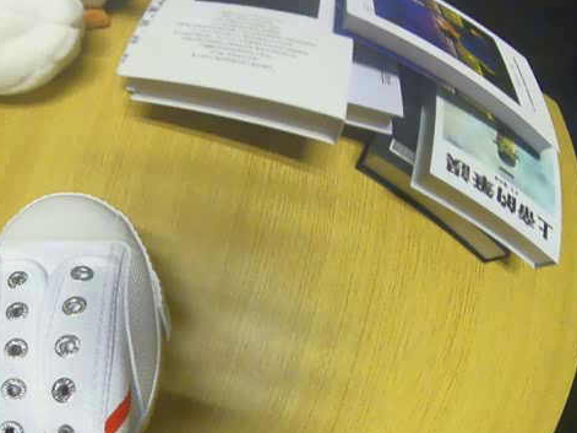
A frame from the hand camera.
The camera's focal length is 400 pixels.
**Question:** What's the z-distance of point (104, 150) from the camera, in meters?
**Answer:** The z-distance from the camera to point (104, 150) is 0.33 m.

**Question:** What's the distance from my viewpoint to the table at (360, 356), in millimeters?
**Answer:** The depth of the table at (360, 356) is 319 mm.

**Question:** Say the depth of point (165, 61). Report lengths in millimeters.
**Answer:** Measured from the camera, point (165, 61) is 271 mm away.

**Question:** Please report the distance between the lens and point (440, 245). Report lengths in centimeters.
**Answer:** Point (440, 245) is at a depth of 38 cm.

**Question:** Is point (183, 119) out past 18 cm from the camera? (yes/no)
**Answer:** yes

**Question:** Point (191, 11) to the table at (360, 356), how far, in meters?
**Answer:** The vector from point (191, 11) to the table at (360, 356) has a length of 0.35 m.

